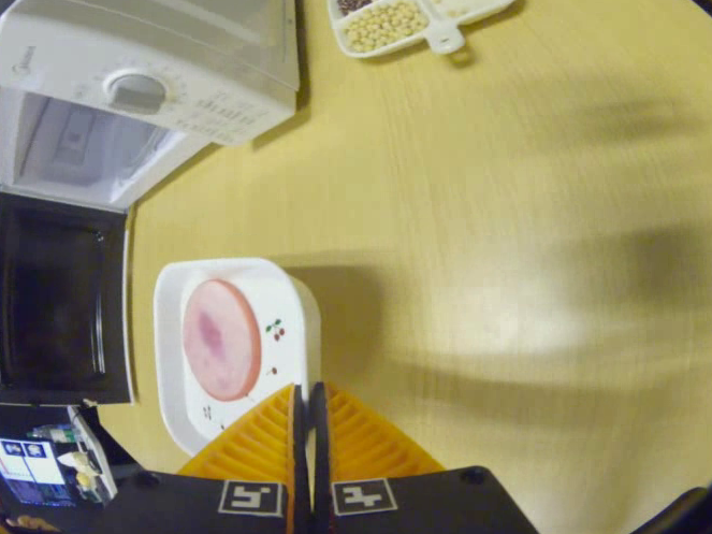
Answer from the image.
deeper object, the wooden table at 520,212 vs the open door at 56,299 - the open door
depth reading for the spot at pixel 533,334 - 0.147 m
the wooden table at 520,212 / the spot at pixel 404,176 distance - 0.073 m
distance between the spot at pixel 342,227 and the spot at pixel 237,472 - 0.174 m
